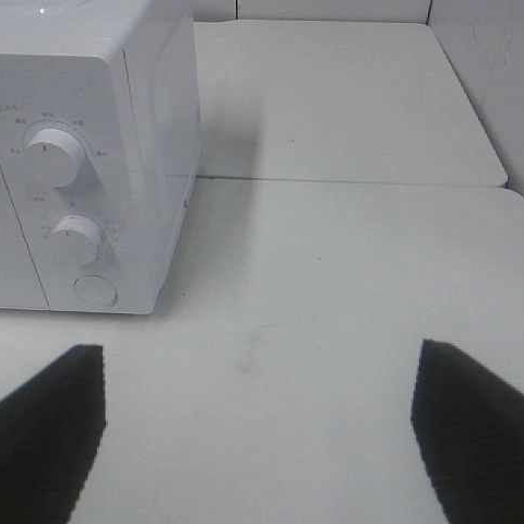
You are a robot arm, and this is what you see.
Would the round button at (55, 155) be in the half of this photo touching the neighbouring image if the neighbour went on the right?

no

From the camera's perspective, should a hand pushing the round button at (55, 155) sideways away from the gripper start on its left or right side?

right

